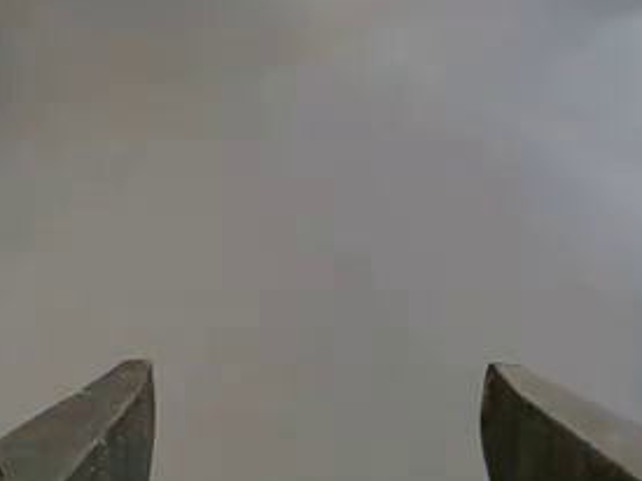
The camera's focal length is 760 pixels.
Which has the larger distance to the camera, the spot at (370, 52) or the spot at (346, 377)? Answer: The spot at (370, 52)
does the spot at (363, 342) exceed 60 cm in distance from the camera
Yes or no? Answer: No
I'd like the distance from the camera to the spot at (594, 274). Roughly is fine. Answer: Around 36 cm
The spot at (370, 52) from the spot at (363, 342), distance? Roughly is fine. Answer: Around 16 cm
